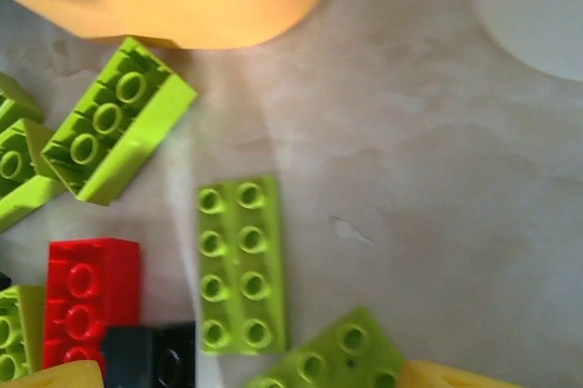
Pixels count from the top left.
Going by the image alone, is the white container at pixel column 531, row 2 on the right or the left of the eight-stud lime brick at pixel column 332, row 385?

Right

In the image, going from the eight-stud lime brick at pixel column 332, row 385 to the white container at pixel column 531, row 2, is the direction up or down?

Up

